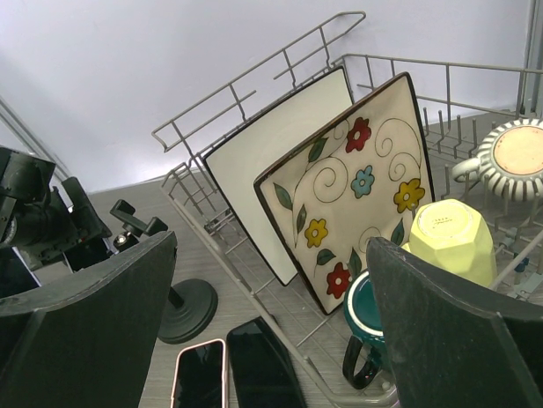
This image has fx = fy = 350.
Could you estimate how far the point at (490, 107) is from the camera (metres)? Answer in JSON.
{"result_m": 0.698}
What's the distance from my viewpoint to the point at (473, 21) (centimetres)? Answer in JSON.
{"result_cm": 60.5}
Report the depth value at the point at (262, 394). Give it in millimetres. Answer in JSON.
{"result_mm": 407}
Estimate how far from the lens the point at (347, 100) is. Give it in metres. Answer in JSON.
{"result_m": 0.450}
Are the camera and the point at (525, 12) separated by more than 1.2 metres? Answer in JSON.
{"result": false}
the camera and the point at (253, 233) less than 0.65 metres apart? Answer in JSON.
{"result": true}
